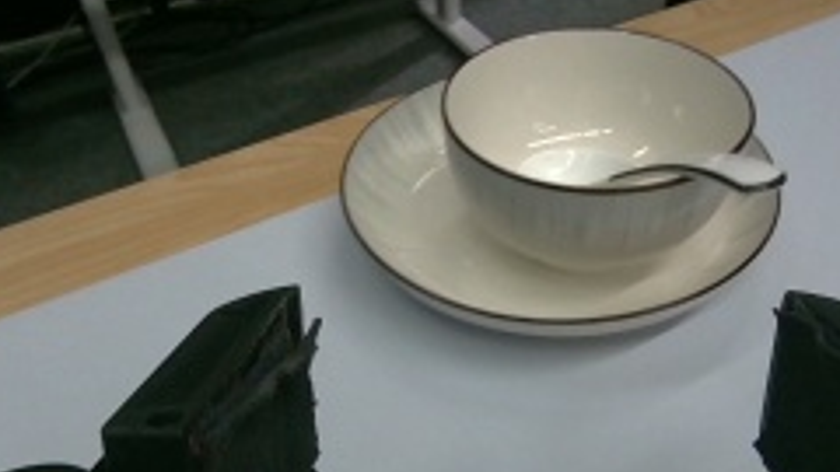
Measured across, the bowl comes to 0.11 meters.
